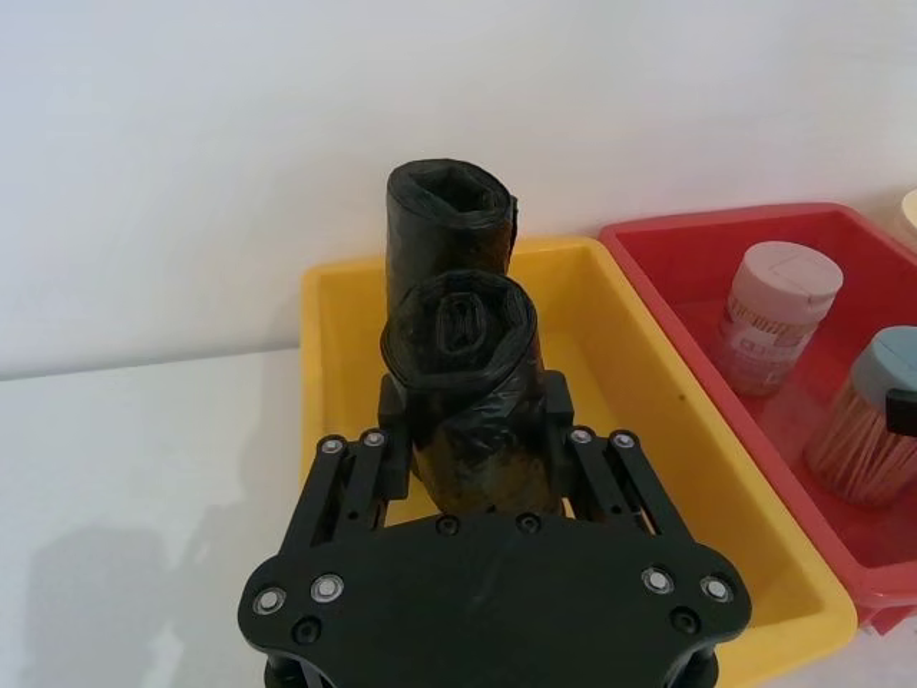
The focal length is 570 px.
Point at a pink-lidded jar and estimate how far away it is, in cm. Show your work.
Position in the image: (788, 283)
Opposite edges: (729, 297), (810, 338)
Size in the image = sqrt((810 - 729)^2 + (338 - 297)^2) = 91 px
Real size ≈ 5.0 cm
Distance from the camera = focal length * real size / size in the image = 570 * 5.0 / 91 = 31.3 cm
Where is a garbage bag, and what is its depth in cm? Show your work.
Position in the image: (450, 208)
Opposite edges: (387, 235), (515, 235)
Size in the image = 515 - 387 = 128 px
Real size ≈ 4.9 cm
Distance from the camera = focal length * real size / size in the image = 570 * 4.9 / 128 = 21.8 cm
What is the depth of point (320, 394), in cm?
27.7
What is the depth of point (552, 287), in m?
0.383
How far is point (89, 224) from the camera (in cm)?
32.3
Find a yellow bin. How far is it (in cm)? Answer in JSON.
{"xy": [628, 379], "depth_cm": 32.3}
